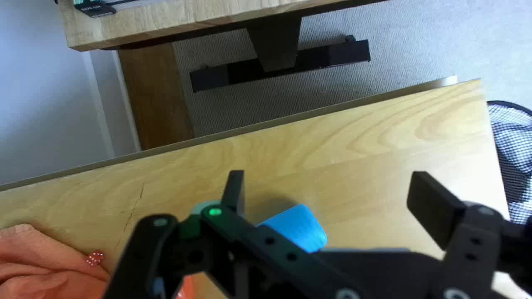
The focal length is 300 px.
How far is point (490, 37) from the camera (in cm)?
109.5
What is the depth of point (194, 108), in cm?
119.5
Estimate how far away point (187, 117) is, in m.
1.208
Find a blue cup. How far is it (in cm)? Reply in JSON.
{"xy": [297, 229], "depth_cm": 35.1}
